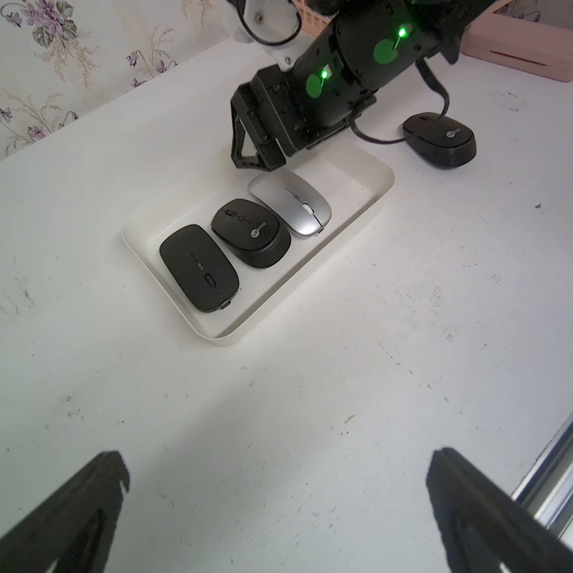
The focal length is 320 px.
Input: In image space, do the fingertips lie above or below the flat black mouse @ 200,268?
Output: below
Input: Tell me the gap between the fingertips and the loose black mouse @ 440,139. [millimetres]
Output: 415 mm
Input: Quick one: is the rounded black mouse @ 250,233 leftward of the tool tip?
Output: yes
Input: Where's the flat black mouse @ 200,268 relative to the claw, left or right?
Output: left
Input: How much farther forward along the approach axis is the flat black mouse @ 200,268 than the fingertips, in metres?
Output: 0.247 m
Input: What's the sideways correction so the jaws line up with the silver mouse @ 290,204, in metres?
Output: right by 0.015 m
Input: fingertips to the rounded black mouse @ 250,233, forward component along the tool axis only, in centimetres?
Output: 27.1 cm
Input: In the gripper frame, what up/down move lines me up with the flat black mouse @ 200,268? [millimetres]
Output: down by 53 mm
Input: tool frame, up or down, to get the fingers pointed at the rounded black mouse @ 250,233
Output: down
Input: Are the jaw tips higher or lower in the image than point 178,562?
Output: higher
